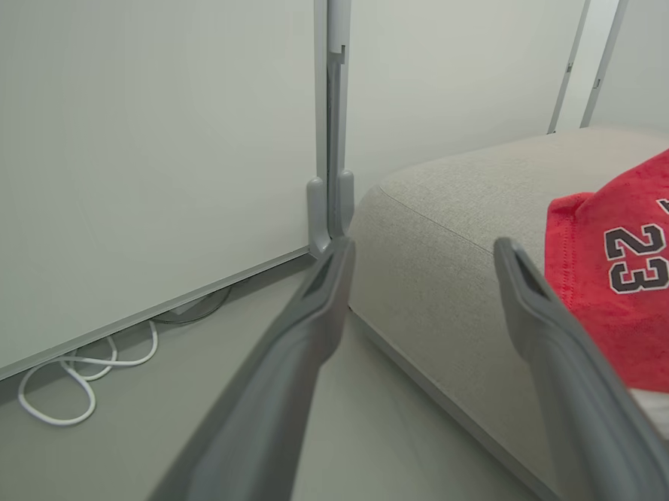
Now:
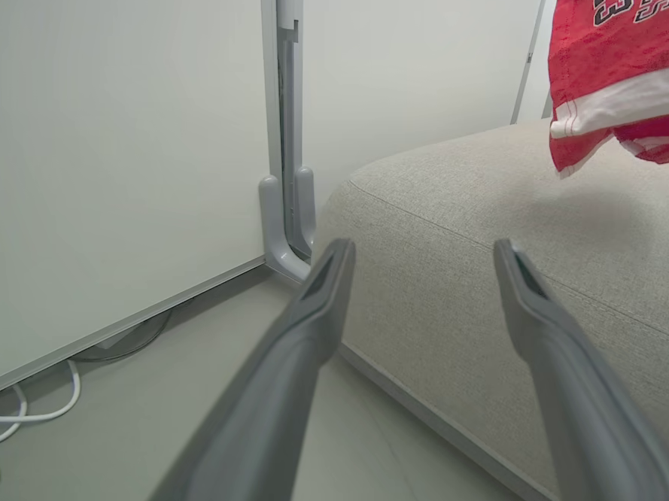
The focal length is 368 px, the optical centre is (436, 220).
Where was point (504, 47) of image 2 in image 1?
[543, 58]
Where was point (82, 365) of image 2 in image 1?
[160, 326]
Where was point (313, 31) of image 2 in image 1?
[359, 51]
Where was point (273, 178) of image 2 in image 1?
[319, 180]
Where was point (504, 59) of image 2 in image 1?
[543, 70]
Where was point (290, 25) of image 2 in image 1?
[338, 49]
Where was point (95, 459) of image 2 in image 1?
[165, 400]
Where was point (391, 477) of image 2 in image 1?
[399, 442]
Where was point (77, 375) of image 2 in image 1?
[156, 333]
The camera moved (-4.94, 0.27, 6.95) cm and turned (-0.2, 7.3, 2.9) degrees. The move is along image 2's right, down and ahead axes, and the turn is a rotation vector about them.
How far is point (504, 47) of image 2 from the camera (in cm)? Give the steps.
Match in image 1: (543, 58)
Lens distortion: small
With the camera's turn undone = (543, 58) rotated by (0.2, -7.3, -2.9) degrees = (486, 57)
Parallax in x = 486 − 504 = -18 px
Pixels from centre = 486 − 436 = 50 px
Depth = (focal length × move right − pixels from centre × move ahead) / parallax = (368 × (-4.94) − 50 × 6.95) / (-18) = (-1817.92 − 347.5) / (-18) = -2165.42 / (-18) = 120.3 cm
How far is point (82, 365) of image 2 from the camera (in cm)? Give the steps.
Match in image 1: (160, 326)
Lens distortion: too large to triangulate
Estimated depth ≈ 54.1 cm
